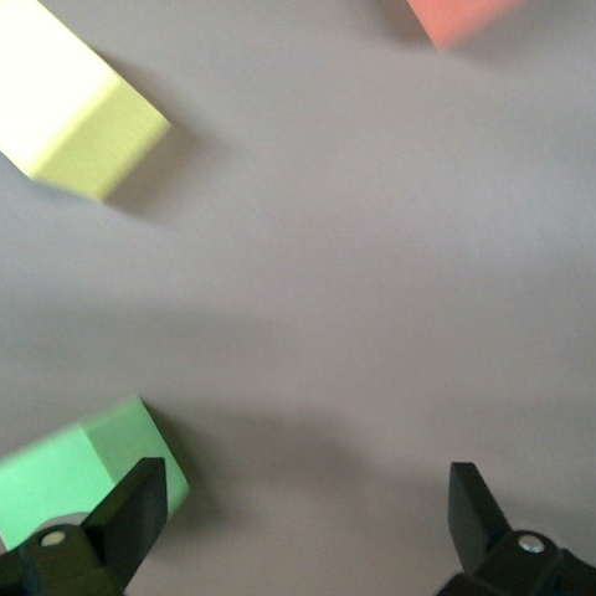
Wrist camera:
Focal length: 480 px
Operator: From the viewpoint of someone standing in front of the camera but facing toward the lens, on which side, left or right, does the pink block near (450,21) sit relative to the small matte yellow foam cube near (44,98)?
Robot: Left
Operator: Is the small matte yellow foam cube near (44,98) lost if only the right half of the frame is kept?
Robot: Yes
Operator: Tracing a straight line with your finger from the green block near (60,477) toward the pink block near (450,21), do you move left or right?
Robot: Right
